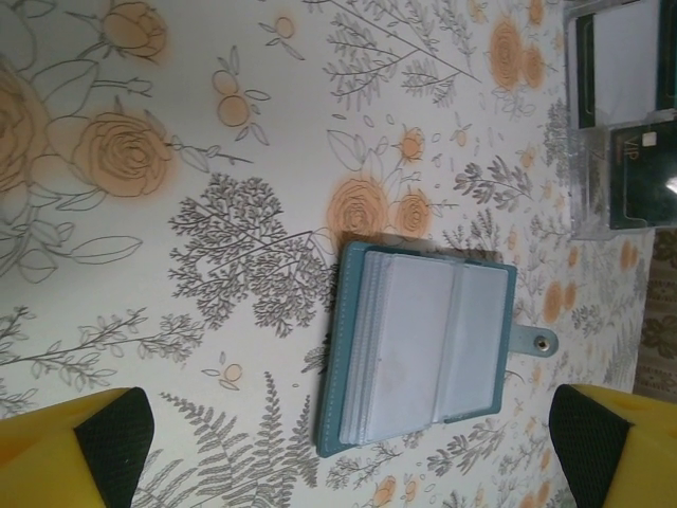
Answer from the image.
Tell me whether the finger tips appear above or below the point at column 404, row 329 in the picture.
Below.

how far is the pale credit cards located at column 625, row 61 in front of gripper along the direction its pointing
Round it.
About 29 cm.

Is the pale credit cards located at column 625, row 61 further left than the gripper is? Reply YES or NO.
NO

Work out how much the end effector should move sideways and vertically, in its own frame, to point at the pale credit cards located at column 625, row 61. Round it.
Right: 23 cm / up: 7 cm.

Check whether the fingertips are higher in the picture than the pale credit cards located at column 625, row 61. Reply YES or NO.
NO.

